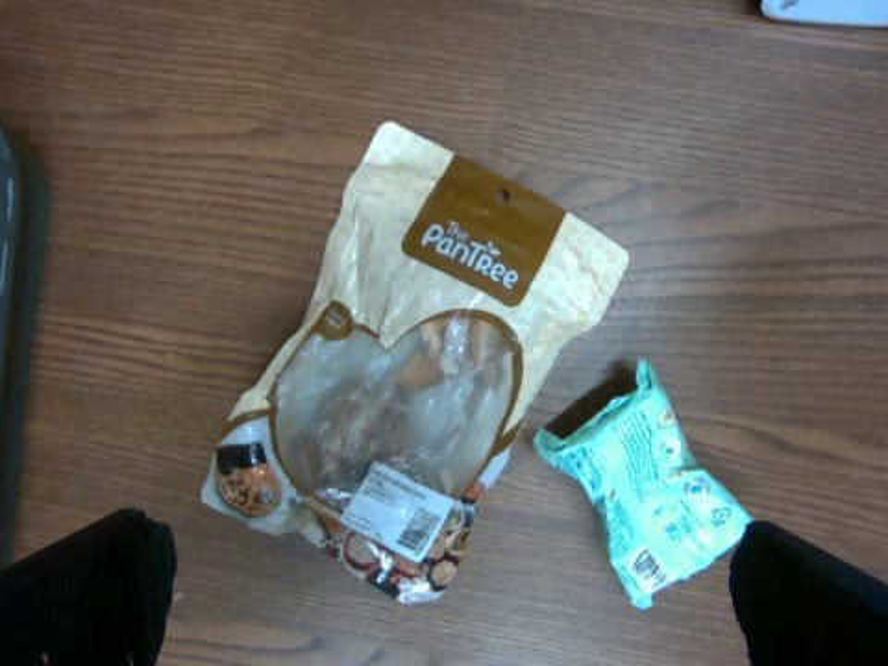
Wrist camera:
### Consider two statements: the snack pouch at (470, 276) is to the right of the packet at (676, 520), and the snack pouch is to the left of the packet at (676, 520). Which statement fails, the first claim or the second claim?
The first claim.

### A graduated filter darkens the photo progressively toward its top edge. Which of the packet at (676, 520) or the snack pouch gets darkened more?
The snack pouch.

### Counting pixel columns from the left edge, does the packet at (676, 520) sit in a higher-numbered column than the snack pouch?
Yes.

### Scanning the photo bottom row first and moving up, which gets encountered later, the snack pouch or the packet at (676, 520)?
The snack pouch.

